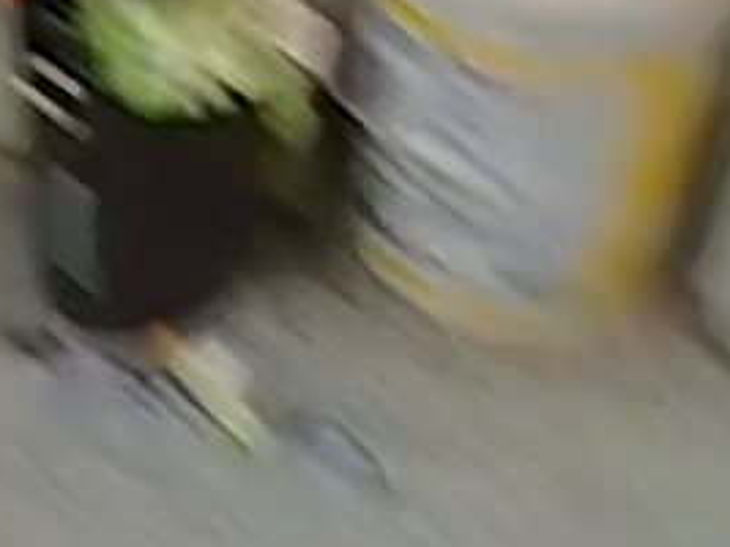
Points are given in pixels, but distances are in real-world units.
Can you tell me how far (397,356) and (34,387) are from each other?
25.7cm

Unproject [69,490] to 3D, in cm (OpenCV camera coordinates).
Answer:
(-20.2, 14.9, 133.3)

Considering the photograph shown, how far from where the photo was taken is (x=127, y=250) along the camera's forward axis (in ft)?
4.44

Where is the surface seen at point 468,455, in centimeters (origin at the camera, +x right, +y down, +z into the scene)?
(6.9, 12.3, 134.3)

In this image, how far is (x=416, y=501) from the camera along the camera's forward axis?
132.4 centimetres

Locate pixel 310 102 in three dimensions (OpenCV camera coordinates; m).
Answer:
(-0.037, -0.116, 1.320)

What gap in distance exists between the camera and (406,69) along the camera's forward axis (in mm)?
1313

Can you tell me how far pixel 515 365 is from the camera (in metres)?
1.38

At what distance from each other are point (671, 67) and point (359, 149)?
21.8 cm

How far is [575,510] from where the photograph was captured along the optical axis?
1324 mm

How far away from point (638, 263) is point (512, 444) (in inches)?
6.48

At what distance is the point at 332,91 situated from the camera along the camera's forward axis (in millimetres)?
1338

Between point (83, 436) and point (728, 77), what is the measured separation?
19.87 inches

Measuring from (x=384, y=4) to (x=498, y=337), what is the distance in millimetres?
257

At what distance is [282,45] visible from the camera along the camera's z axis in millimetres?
1307

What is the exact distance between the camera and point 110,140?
131.4 centimetres

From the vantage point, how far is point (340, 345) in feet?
4.57

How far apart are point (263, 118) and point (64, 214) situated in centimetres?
15.6
